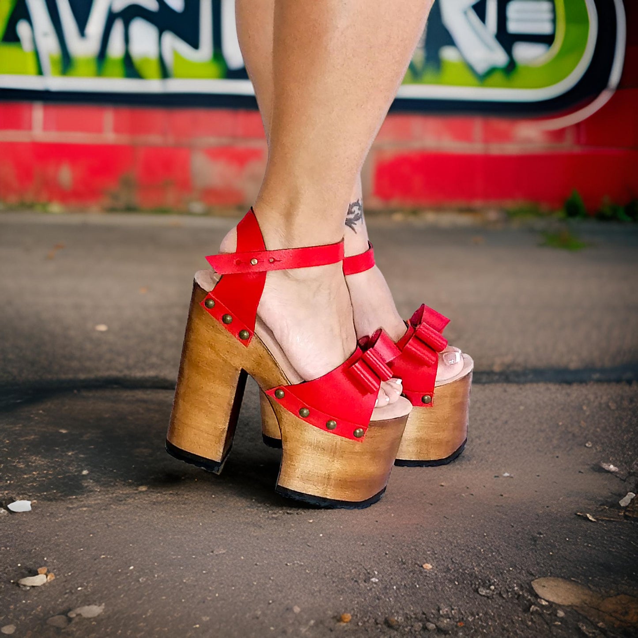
- How wide does the hand have to open to take the wooden platform sole @ (300, 439)?
- 10.0 centimetres
- In this picture, how far from the camera is the red leather bow @ (374, 361)?
- 95.5 centimetres
- In this picture, how far from the camera is the red leather ankle strap @ (253, 275)?
- 95.6 centimetres
- what is distance between the red platform sandal @ (296, 405) and the black rubber sole @ (328, 501)
- 8.7 centimetres
